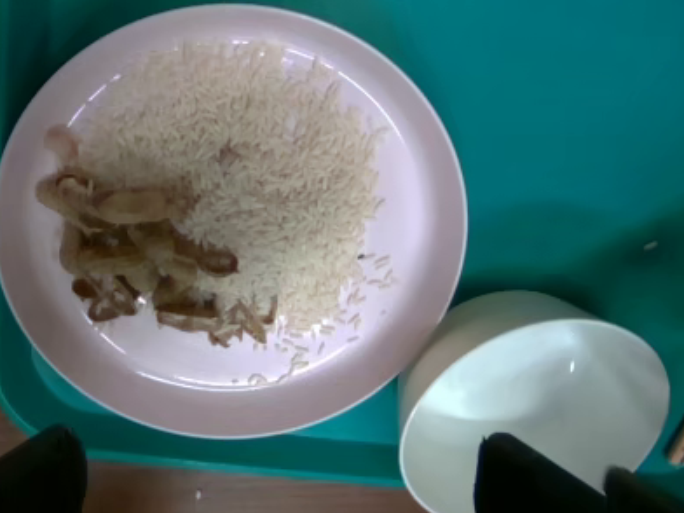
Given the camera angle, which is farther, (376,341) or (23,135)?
(376,341)

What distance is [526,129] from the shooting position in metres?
0.244

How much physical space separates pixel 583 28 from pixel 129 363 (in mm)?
235

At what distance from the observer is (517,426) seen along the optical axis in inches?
12.11

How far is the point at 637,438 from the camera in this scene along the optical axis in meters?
0.273

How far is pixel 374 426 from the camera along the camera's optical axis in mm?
301

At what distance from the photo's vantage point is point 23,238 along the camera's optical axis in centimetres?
20.7

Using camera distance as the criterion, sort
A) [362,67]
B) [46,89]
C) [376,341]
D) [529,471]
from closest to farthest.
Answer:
[529,471], [46,89], [362,67], [376,341]

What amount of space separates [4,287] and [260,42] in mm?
134

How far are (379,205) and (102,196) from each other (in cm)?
11.0

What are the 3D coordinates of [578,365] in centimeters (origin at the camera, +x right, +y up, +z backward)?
(11.6, -5.4, -29.4)

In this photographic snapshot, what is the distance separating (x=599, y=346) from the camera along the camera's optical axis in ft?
0.902

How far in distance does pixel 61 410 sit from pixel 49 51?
0.537 ft

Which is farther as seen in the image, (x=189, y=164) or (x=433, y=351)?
(x=433, y=351)

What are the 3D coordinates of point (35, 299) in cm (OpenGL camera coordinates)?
(-12.3, -1.7, -21.6)

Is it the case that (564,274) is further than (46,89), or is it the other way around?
(564,274)

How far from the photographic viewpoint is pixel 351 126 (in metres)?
0.219

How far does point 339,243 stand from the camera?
23.9cm

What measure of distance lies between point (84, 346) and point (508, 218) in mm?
194

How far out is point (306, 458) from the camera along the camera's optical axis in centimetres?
29.2

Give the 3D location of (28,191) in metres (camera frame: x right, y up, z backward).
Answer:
(-0.118, 0.025, -0.203)

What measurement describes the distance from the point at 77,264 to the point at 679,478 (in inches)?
14.04

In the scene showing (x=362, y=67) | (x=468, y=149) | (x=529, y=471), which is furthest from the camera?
(x=468, y=149)
